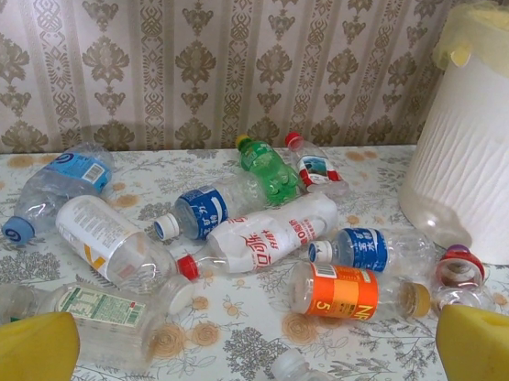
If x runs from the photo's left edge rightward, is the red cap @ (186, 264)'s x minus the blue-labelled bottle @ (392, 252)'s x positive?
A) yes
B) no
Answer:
B
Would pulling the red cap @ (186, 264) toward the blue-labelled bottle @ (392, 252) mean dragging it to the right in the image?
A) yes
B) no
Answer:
A
